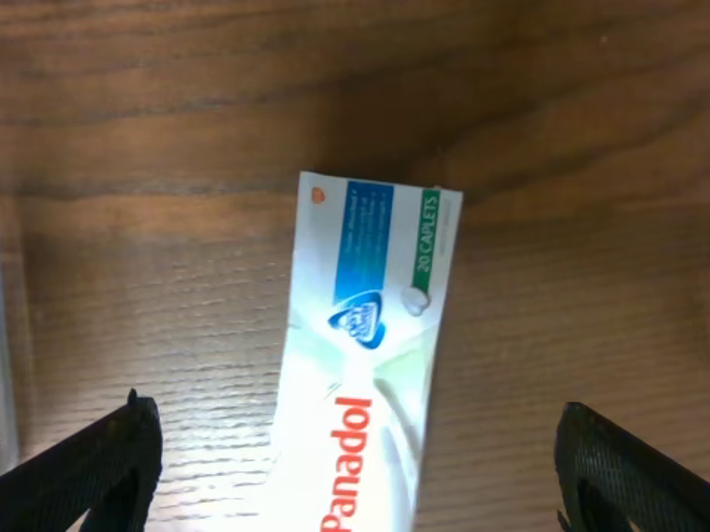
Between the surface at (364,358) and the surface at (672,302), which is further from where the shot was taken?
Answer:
surface at (672,302)
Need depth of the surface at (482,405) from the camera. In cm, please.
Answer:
18.0
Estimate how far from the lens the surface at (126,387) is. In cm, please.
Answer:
17.7
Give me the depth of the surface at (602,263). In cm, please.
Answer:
17.6
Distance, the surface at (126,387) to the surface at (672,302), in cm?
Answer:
20.5
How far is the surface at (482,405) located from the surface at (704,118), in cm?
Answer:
13.2
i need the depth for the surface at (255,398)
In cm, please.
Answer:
17.8
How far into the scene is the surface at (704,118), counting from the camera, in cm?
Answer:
17.2
